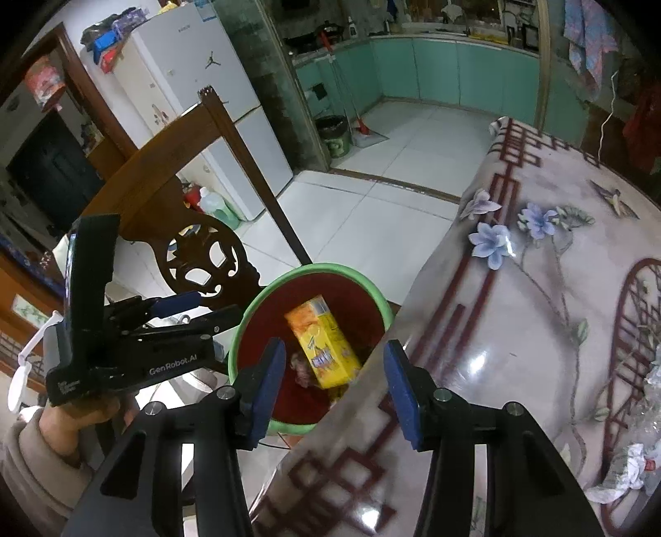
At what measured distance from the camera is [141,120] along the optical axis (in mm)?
1026

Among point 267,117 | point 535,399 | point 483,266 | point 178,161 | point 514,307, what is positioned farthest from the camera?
point 267,117

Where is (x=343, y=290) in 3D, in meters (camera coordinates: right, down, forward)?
(0.019, 0.018, 0.394)

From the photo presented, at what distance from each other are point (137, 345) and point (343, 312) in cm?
36.7

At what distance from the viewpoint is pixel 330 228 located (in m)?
1.36

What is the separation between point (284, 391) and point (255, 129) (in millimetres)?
1438

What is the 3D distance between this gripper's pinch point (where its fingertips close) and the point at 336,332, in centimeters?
29.5

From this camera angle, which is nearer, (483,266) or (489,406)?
(489,406)

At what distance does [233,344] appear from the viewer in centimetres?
35.9

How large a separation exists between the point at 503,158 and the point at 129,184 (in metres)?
0.61

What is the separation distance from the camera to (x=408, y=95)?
6.535 ft

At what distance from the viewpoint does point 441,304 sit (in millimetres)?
231

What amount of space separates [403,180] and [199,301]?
4.730 feet

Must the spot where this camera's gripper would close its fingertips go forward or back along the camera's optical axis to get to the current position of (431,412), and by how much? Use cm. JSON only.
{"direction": "back", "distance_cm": 5.9}

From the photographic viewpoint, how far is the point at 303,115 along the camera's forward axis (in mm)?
1323

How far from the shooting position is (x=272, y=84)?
1184 mm

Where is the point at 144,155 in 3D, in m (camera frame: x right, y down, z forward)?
(-0.302, -0.201, 0.293)

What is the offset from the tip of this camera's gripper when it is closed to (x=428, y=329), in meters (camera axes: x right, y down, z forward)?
(0.089, 0.011, 0.093)

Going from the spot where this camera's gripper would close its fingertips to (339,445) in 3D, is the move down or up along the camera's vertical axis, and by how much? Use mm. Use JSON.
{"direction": "down", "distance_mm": 109}

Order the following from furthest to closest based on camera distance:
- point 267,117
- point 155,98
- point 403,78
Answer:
point 403,78
point 267,117
point 155,98

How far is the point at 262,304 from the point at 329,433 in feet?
0.82

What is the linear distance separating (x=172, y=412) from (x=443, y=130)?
2.19m

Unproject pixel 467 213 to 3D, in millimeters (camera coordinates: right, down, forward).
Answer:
(173, -84, 284)

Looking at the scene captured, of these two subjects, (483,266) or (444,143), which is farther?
(444,143)

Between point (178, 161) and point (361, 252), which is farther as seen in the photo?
point (361, 252)

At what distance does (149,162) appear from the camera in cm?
30.4

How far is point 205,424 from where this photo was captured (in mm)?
60
